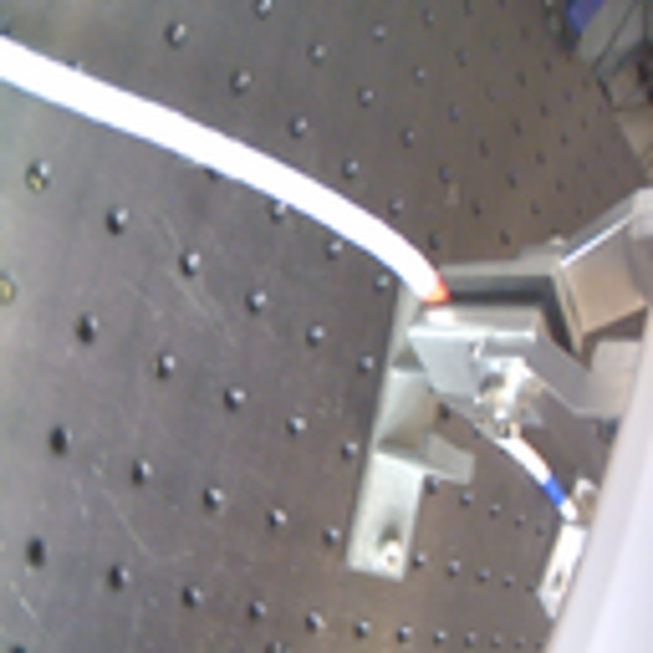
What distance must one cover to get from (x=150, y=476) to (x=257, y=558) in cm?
4.4

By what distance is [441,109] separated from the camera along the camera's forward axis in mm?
234

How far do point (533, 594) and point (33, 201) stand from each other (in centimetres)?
28.5

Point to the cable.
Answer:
(308, 186)

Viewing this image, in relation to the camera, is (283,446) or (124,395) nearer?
(124,395)

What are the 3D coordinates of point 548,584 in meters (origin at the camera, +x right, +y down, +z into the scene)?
(0.132, 0.111, 0.288)

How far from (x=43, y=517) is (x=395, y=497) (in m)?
0.131

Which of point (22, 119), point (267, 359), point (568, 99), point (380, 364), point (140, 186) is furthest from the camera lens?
point (568, 99)

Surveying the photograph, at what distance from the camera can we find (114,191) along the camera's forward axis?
149 mm

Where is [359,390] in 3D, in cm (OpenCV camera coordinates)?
(1.4, 1.7, 20.4)

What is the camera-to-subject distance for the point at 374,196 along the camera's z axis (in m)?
0.209

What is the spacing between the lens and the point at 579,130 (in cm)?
31.9

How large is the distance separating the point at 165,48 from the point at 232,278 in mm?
59

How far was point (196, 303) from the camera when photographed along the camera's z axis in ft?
0.540

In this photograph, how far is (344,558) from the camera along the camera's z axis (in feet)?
0.652

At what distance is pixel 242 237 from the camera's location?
174mm

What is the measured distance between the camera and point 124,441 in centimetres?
15.0

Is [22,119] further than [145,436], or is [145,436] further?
[145,436]
